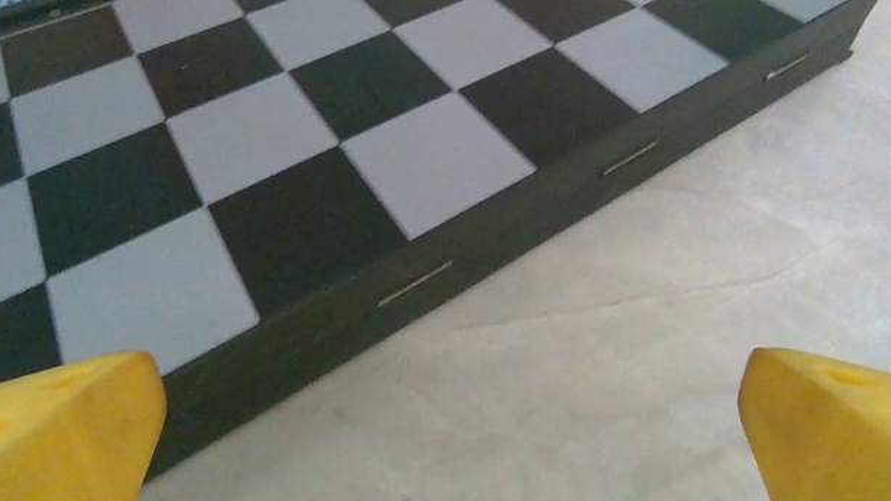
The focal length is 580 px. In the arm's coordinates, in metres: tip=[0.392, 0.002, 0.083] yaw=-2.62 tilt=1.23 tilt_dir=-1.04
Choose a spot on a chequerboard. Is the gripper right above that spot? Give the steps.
Chequerboard: at (351, 62)
Going straight down, the gripper lands at: (451, 497)
Error right in the picture ≈ -0.033 m
Error up in the picture ≈ 0.118 m
Picture right, in the arm's axes = (cos(yaw), sin(yaw)) = (cos(-2.62), sin(-2.62)) = (-0.867, -0.498)
Picture up, in the arm's axes = (-sin(yaw), cos(yaw)) = (0.498, -0.867)
Move = error right · picture right + error up · picture up = -0.033 · (-0.867, -0.498) + 0.118 · (0.498, -0.867) = (0.087, -0.086) m
New position = tip + move = (0.392, 0.002) + (0.087, -0.086) = (0.479, -0.084) m
Length of the move = √(0.087² + (-0.086)²) = 0.122 m
Lined up (within 0.02 m)? 0.122 ≥ 0.02, so no
